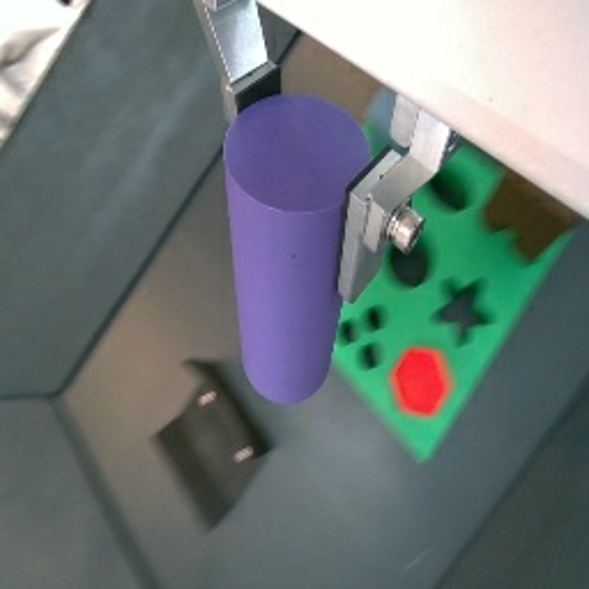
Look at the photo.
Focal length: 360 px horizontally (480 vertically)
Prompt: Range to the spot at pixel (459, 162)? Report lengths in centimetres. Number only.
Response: 39.9

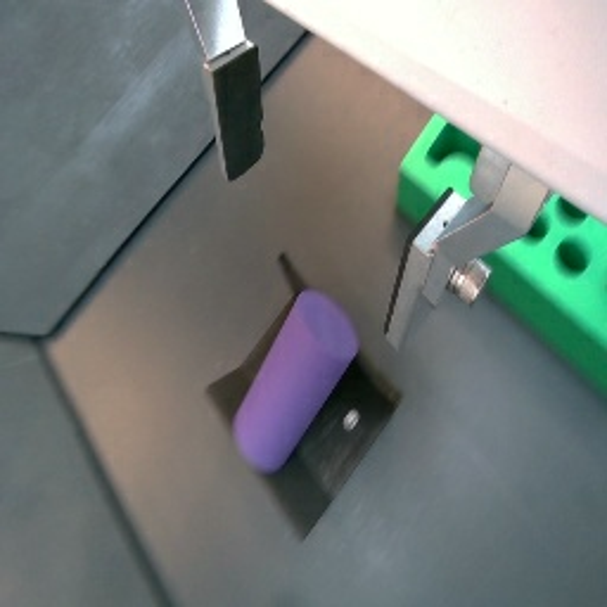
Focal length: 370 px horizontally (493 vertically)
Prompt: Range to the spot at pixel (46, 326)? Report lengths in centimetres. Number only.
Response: 38.8

